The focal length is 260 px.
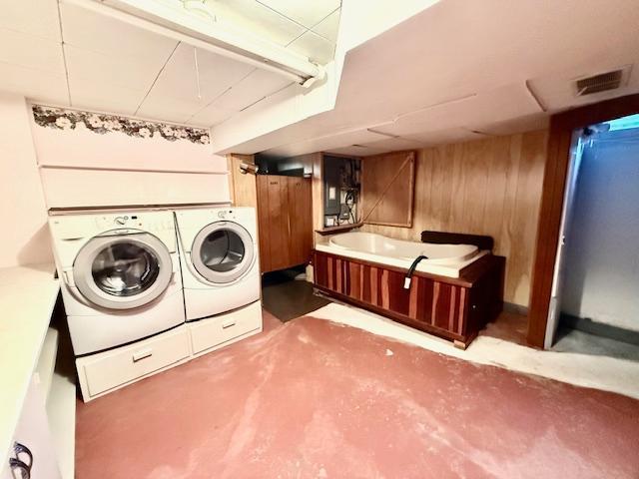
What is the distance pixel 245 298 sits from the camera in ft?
7.48

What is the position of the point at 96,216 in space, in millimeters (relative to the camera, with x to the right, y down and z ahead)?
(-1353, -142, 1554)

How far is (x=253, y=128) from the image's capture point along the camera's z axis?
2121 mm

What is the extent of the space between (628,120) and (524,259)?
1.35 m

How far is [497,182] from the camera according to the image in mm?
2723

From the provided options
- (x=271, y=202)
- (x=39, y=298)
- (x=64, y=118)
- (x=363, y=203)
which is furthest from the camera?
(x=363, y=203)

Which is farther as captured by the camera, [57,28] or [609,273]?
[609,273]

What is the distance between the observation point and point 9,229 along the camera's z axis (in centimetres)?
192

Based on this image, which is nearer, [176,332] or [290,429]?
[290,429]

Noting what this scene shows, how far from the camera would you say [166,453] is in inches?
51.4

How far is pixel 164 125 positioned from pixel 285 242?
1.83 metres

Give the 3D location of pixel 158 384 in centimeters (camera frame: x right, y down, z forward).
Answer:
(-112, 101, 178)

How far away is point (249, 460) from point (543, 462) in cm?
142

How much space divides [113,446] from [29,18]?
2.00m

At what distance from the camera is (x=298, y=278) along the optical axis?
397 centimetres

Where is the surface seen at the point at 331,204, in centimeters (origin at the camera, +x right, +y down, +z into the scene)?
(18, -51, 366)

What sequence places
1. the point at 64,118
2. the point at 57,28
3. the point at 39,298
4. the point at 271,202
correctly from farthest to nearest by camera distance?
the point at 271,202 → the point at 64,118 → the point at 39,298 → the point at 57,28

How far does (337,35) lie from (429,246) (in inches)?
99.6

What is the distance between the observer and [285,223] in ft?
11.1

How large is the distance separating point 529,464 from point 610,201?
7.29 feet

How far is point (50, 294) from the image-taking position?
1343mm

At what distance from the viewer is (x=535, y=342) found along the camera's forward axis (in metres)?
2.09

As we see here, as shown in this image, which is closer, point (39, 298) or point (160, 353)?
point (39, 298)
